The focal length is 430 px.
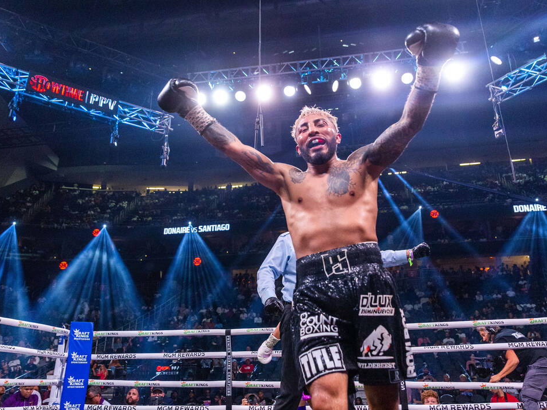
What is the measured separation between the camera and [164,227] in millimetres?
18291

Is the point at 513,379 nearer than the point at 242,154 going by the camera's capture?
No

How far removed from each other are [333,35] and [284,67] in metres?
2.37

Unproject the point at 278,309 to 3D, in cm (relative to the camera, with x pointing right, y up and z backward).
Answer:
(3, -71, -290)

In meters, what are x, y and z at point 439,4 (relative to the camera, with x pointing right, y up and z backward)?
(4.21, 5.08, -10.92)

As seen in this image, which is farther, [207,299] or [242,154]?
[207,299]

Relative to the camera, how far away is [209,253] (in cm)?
1821

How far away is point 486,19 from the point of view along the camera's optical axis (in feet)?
34.7

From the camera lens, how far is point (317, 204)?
84.0 inches

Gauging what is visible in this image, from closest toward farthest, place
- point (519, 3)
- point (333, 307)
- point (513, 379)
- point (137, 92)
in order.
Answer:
point (333, 307)
point (513, 379)
point (519, 3)
point (137, 92)

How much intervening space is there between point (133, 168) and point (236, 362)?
1402 centimetres

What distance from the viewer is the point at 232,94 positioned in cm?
1126

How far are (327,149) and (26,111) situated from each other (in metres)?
17.8

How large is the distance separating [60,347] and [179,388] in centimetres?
570

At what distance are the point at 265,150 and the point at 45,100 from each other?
34.7 ft

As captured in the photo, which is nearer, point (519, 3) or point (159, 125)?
point (519, 3)

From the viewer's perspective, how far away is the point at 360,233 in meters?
2.03

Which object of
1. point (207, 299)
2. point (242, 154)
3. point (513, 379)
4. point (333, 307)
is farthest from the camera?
point (207, 299)

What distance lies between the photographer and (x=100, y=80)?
11.6 metres

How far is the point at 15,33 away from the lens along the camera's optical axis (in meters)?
9.56

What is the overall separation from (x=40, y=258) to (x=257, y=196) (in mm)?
9474

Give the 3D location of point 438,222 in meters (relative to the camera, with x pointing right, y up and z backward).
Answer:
(6.81, -0.73, -17.75)

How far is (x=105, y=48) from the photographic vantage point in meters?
10.7
